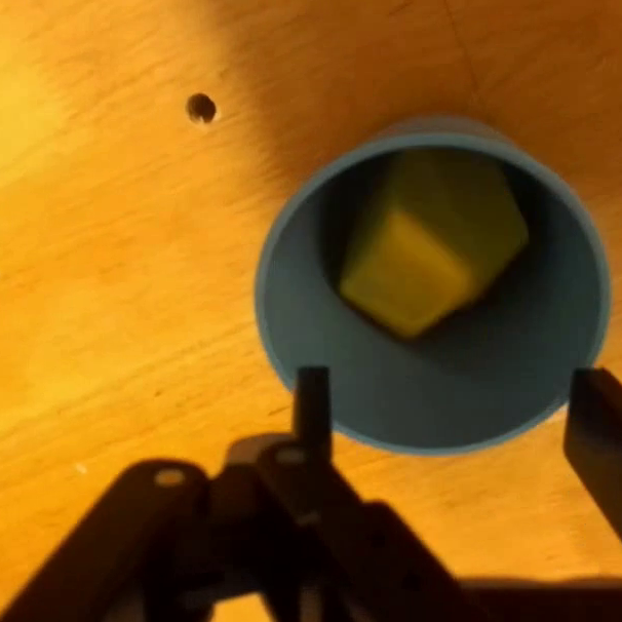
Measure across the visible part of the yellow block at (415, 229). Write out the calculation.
Physical size ≈ 4.3 cm
Opposite edges: (369, 198), (494, 283)
Size in pixels = √((494 − 369)² + (283 − 198)²) = 151 px
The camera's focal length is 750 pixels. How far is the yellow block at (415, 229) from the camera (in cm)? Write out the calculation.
Depth = focal length × physical size ÷ size in pixels = 750 × 4.3 ÷ 151 = 21.4 cm
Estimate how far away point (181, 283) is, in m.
0.264
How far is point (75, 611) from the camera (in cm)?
8.6
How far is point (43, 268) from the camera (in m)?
0.269
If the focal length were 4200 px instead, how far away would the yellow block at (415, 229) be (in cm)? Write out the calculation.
Depth = focal length × physical size ÷ size in pixels = 4200 × 4.3 ÷ 151 = 119.6 cm
